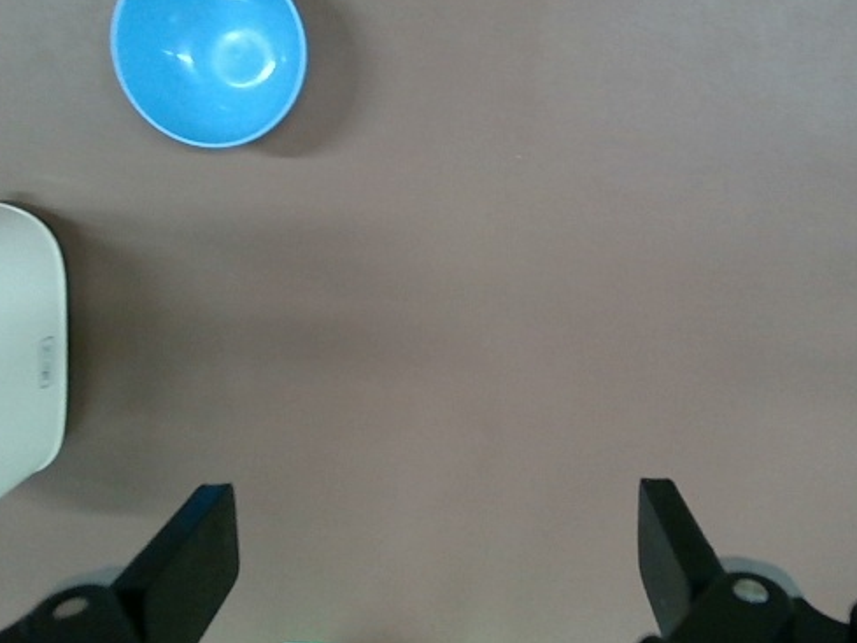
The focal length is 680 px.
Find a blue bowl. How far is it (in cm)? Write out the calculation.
Position in the image: (207, 28)
Edge pixels: (113, 47), (305, 47)
Size in the image = 305 - 113 = 192 px
Actual size: about 13.3 cm
Distance = focal length * actual size / size in the image = 680 * 13.3 / 192 = 47.1 cm
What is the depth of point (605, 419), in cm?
57.2
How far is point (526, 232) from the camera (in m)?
0.54
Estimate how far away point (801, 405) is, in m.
0.57
